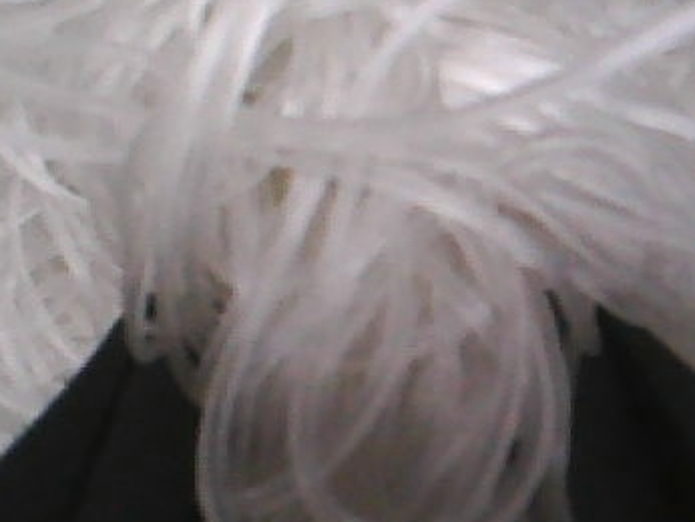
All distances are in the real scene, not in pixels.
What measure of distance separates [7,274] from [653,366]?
96 millimetres

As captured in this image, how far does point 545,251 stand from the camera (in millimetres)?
110

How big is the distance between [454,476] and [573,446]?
1.4 centimetres

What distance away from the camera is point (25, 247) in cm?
14.5

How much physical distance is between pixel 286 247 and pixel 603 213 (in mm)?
37

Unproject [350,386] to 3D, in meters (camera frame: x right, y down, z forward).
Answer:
(0.000, 0.013, 0.103)

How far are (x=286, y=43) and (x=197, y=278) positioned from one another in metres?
0.029

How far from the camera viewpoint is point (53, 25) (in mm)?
126

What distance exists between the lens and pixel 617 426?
3.73 inches

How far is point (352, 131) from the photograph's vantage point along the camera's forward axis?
4.26 inches

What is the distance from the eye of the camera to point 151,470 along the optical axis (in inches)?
3.45

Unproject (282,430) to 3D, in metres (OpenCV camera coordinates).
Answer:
(-0.006, 0.017, 0.102)

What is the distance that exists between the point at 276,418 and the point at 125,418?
1.6 cm

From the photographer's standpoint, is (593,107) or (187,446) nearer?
(187,446)

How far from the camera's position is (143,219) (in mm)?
113

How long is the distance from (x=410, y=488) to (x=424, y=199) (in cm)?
2.9

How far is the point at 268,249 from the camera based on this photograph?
107 mm

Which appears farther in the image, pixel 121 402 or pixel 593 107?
pixel 593 107

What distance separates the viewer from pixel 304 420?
10.2cm

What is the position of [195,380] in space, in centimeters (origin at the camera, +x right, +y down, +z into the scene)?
(-1.5, 1.2, 10.1)
